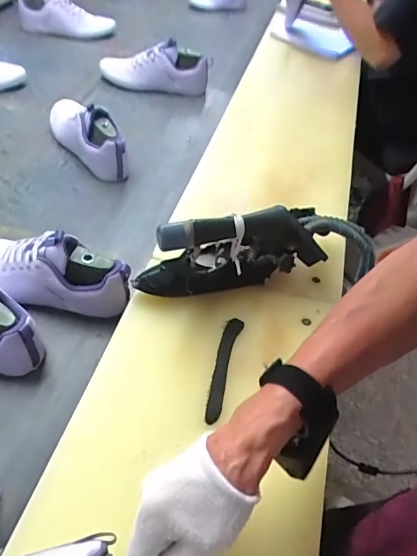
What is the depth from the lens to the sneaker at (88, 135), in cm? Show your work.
Edge pixels: (52, 106), (128, 175)
Physical size across the line of sight ≈ 19.6 cm
Apparent size = sqrt((128 - 52)^2 + (175 - 106)^2) = 103 px
Focal length ≈ 430 px
Depth = focal length * physical size / apparent size = 430 * 19.6 / 103 = 81.8 cm
